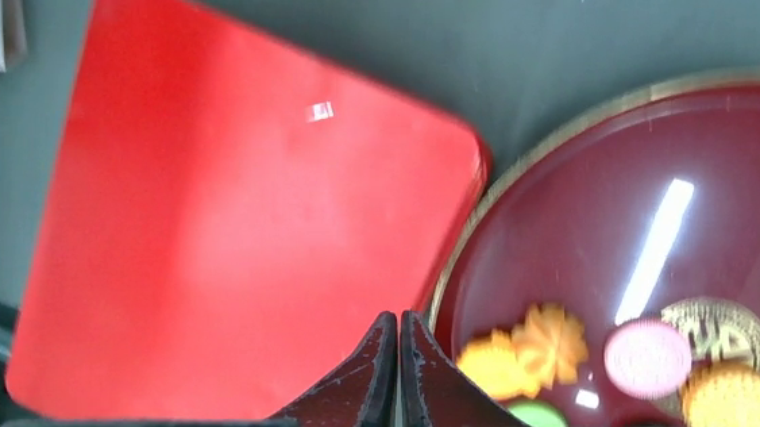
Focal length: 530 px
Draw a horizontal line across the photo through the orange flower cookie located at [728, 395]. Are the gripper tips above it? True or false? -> true
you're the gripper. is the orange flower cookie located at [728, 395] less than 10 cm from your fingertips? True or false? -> false
